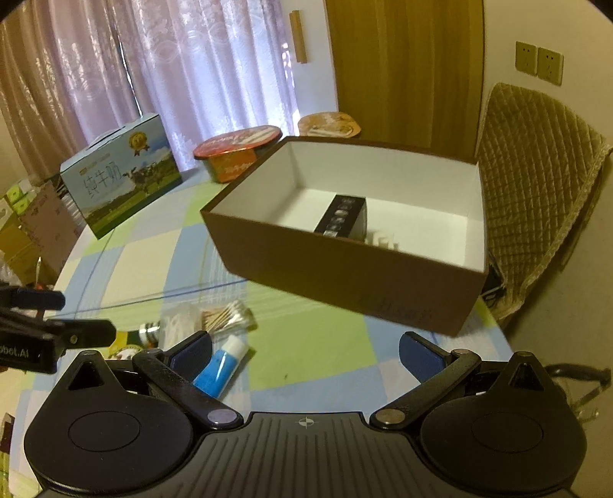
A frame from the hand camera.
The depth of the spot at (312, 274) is 33.5 cm.
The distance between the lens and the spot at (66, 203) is 111.0 cm.
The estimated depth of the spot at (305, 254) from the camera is 31.3 cm.
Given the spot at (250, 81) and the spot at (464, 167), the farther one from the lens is the spot at (250, 81).
